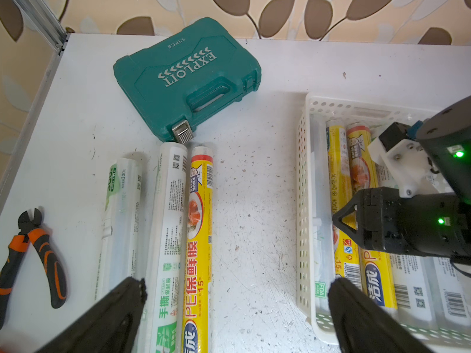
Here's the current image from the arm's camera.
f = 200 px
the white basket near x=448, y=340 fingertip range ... 33.3 centimetres
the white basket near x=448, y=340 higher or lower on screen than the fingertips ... Lower
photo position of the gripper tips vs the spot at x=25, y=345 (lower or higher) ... Higher
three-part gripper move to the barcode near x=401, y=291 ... Right: 23.5 centimetres, down: 17.7 centimetres, forward: 11.9 centimetres
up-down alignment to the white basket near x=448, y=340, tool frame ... Down: 19.2 centimetres
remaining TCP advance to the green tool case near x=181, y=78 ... 35.0 centimetres
